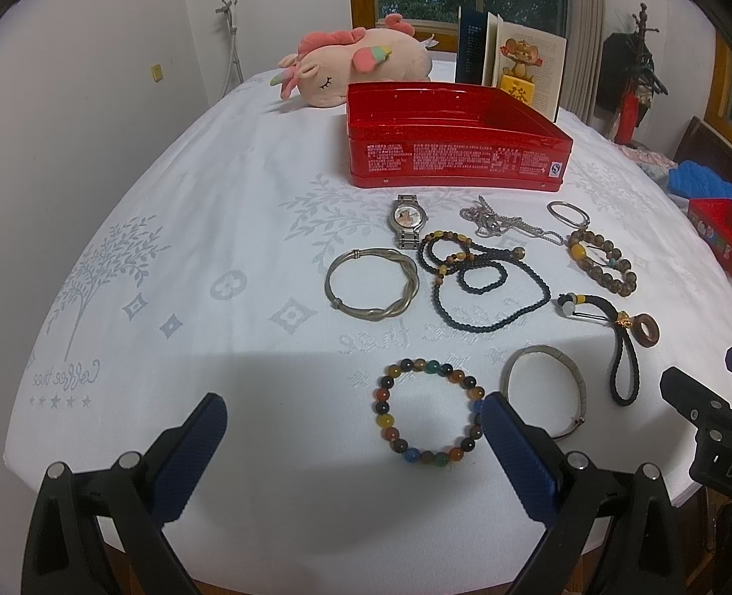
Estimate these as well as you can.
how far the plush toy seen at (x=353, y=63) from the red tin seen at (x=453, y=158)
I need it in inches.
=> About 13.3 inches.
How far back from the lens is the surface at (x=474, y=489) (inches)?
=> About 5.1 inches.
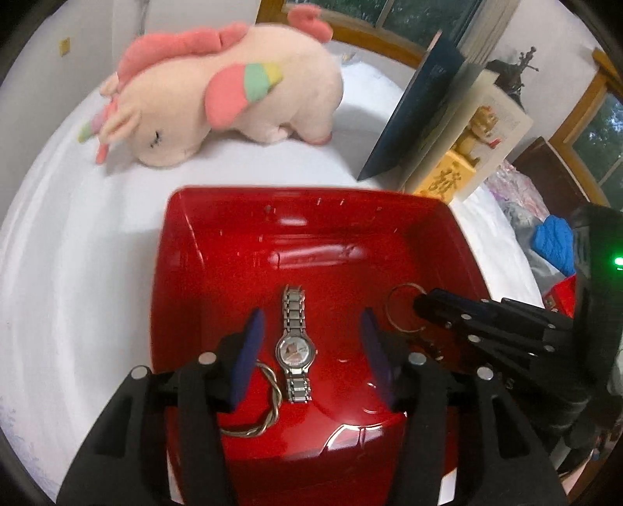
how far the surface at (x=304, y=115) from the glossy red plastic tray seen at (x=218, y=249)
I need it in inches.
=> About 7.3 inches.
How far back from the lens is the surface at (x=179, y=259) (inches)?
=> About 6.0 inches.
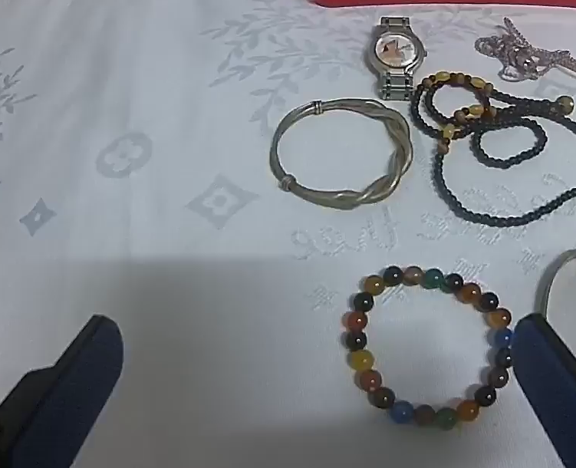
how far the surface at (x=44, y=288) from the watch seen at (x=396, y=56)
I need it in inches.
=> About 8.6 inches.
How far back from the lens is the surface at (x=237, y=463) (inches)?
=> About 6.0 inches.
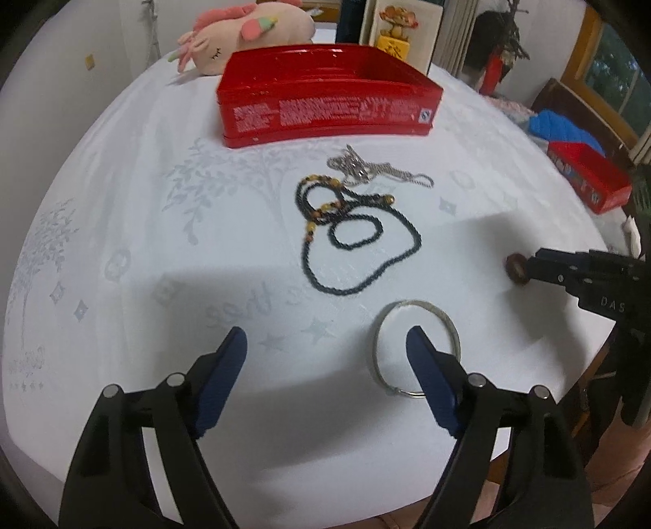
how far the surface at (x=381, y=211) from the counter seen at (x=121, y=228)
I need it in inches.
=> About 9.4 inches.
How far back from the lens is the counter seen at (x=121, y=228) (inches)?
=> About 6.9 inches.
